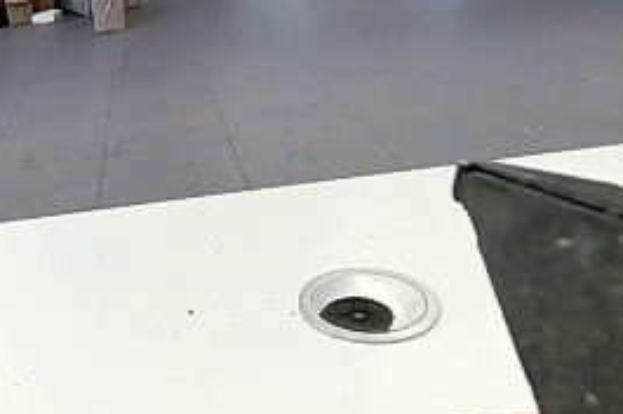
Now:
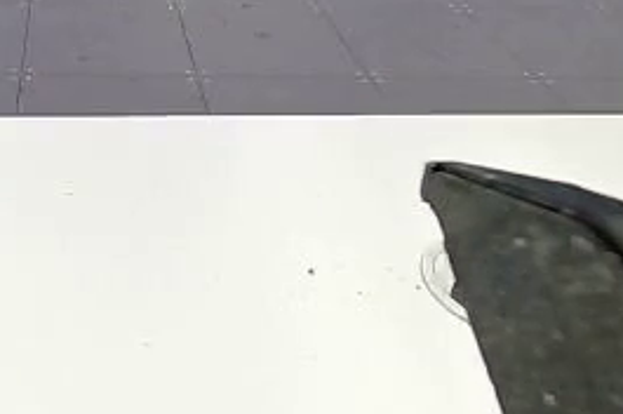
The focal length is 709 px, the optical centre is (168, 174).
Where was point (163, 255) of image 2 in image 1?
[62, 314]
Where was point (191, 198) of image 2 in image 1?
[103, 270]
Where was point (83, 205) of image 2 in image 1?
[6, 286]
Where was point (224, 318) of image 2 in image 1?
[99, 356]
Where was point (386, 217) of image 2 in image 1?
[280, 264]
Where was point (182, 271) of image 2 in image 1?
[74, 325]
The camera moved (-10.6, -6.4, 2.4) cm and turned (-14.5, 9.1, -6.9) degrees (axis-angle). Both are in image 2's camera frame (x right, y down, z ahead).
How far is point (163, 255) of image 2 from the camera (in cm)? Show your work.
Match in image 1: (62, 314)
Lens distortion: small
With the camera's turn undone = (62, 314) rotated by (14.5, -9.1, 6.9) degrees = (-60, 114)
Disparity in x = -60 - 163 = -223 px
Pixels from centre = -60 - 168 = -228 px
Depth = (focal length * move right - pixels from centre * move ahead) / disparity = (709 * (-10.6) - (-228) * 2.4) / (-223) = (-7515.4 - (-547.2)) / (-223) = -6968.2 / (-223) = 31.2 cm
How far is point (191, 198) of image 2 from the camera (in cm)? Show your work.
Match in image 1: (103, 270)
Lens distortion: small
With the camera's turn undone = (103, 270) rotated by (14.5, -9.1, 6.9) degrees = (-14, 74)
Disparity in x = -14 - 191 = -205 px
Pixels from centre = -14 - 168 = -182 px
Depth = (focal length * move right - pixels from centre * move ahead) / disparity = (709 * (-10.6) - (-182) * 2.4) / (-205) = (-7515.4 - (-436.8)) / (-205) = -7078.6 / (-205) = 34.5 cm
